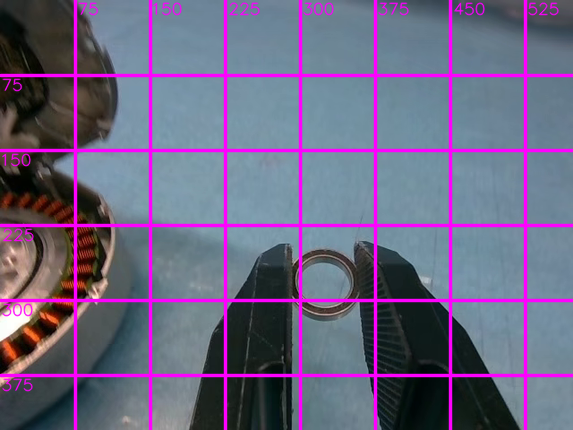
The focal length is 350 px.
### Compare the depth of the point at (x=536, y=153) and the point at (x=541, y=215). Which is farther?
The point at (x=536, y=153)

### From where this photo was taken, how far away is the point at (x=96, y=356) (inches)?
4.7 inches

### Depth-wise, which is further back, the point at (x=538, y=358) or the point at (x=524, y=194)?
The point at (x=524, y=194)

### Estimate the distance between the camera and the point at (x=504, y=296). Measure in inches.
6.2 inches

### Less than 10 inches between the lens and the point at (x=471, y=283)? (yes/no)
Yes

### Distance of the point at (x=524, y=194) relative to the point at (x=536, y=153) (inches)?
1.8 inches

